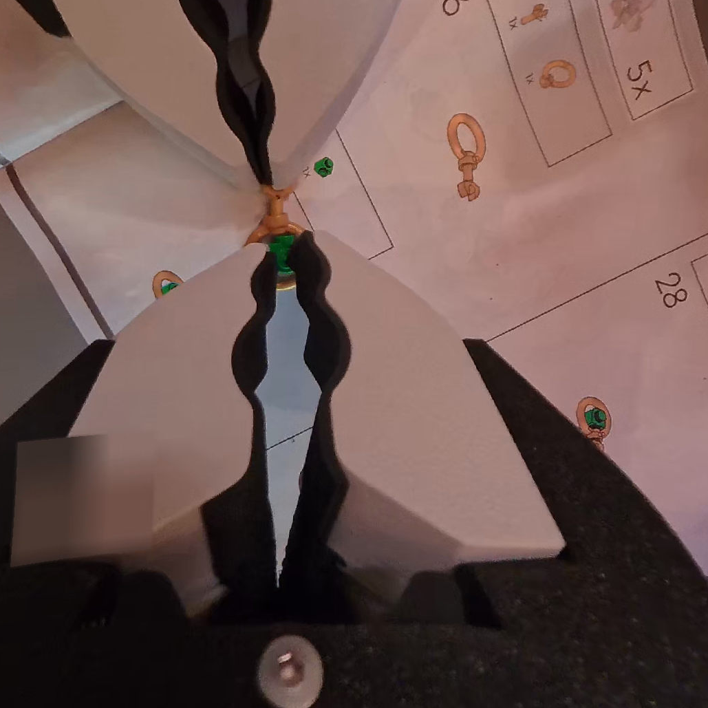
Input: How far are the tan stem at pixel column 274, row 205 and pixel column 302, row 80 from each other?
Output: Roughly 4.3cm
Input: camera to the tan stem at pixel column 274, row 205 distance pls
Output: Roughly 13.9cm
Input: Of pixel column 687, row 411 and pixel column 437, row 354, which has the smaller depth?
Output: Pixel column 437, row 354
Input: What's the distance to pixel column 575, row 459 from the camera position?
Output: Roughly 8.0cm
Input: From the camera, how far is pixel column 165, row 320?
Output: Roughly 9.5cm
